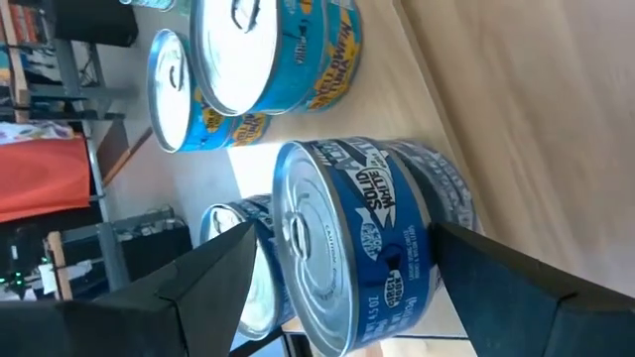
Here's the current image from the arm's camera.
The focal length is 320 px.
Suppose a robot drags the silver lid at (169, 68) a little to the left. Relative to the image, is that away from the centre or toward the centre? Away from the centre.
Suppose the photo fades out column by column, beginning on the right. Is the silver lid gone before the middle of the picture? No.
